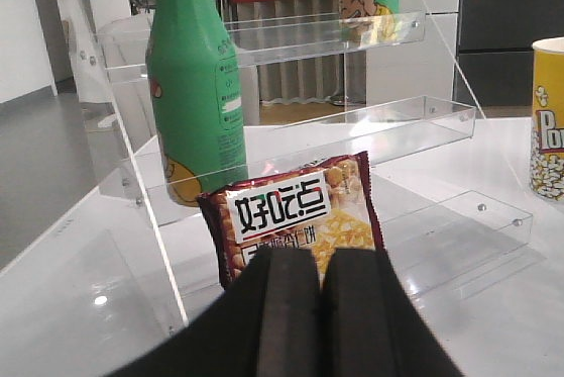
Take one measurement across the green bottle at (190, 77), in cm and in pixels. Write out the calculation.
Real size: about 6.2 cm
Endpoints: (150, 83), (237, 71)
Size in the image = sqrt((237 - 150)^2 + (83 - 71)^2) = 88 px
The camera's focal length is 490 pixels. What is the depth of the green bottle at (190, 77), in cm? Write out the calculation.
Depth = focal length * real size / size in the image = 490 * 6.2 / 88 = 34.5 cm
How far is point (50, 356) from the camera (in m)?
0.38
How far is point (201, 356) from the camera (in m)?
0.07
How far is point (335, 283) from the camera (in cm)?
9.7
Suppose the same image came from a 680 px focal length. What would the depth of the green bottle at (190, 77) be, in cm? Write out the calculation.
Depth = focal length * real size / size in the image = 680 * 6.2 / 88 = 47.9 cm
